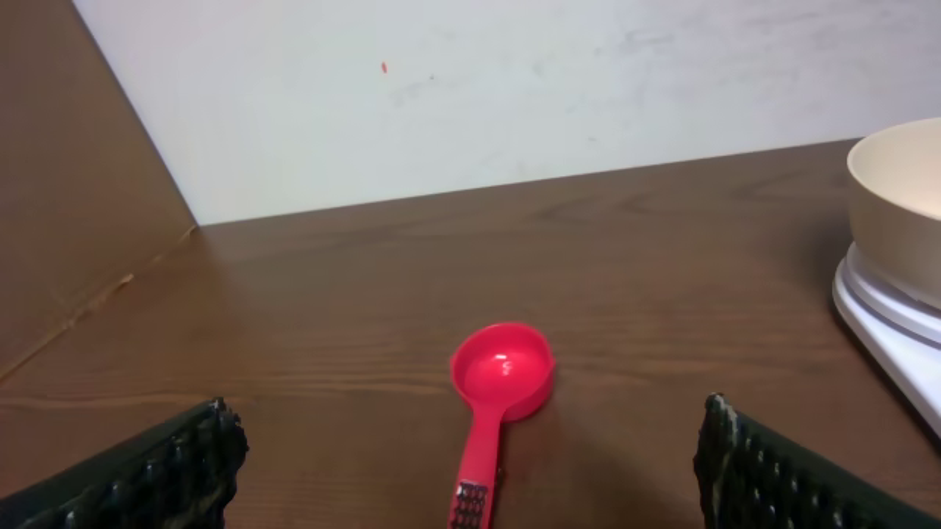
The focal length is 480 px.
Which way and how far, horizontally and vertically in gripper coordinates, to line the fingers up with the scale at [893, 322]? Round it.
9 inches to the right, 3 inches down
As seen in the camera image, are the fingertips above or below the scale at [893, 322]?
Below
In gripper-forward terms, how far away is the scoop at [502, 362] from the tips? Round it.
Approximately 8 inches
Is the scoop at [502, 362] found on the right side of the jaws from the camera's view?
Yes
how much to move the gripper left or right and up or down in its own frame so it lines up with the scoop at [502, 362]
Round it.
1 inch to the right; 5 inches down
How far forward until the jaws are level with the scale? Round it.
Approximately 6 inches
